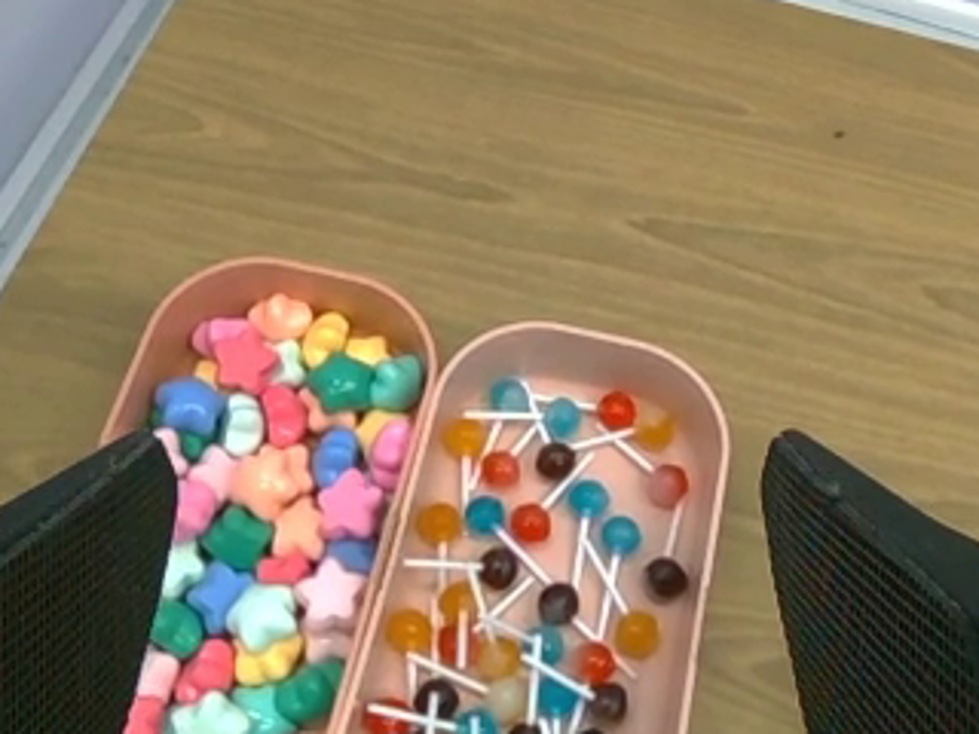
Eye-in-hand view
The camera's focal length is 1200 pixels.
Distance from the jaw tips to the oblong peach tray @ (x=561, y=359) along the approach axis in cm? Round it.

19cm

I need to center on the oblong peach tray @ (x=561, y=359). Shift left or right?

right

